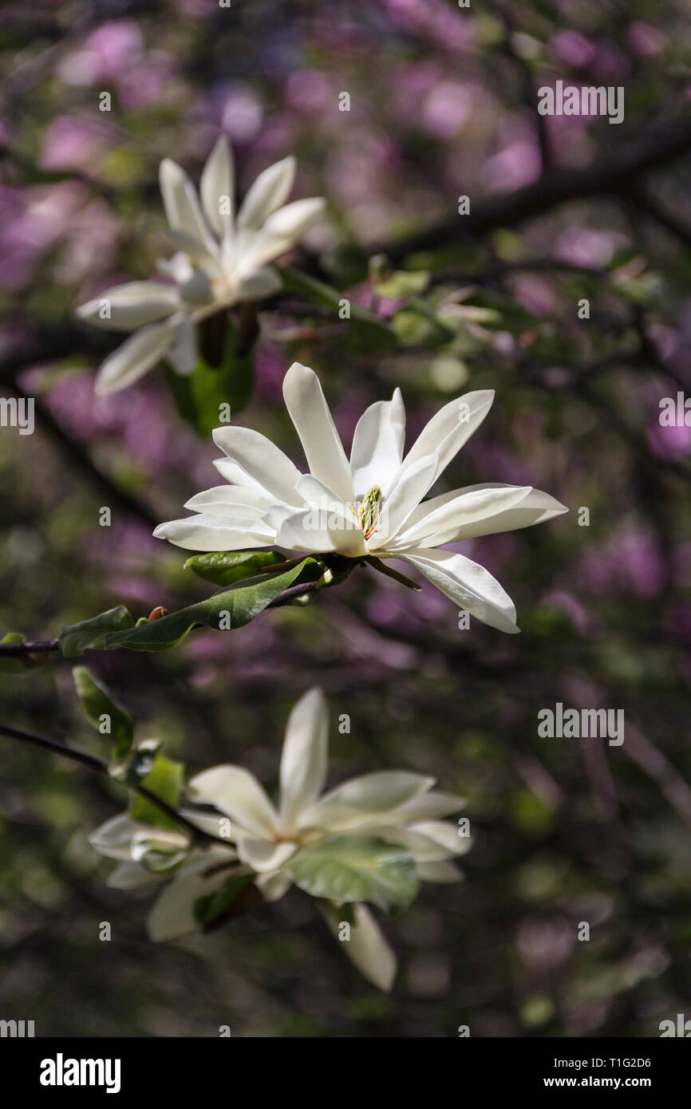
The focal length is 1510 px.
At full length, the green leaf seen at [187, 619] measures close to 6.7 cm.
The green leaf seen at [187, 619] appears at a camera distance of 37.8 cm.
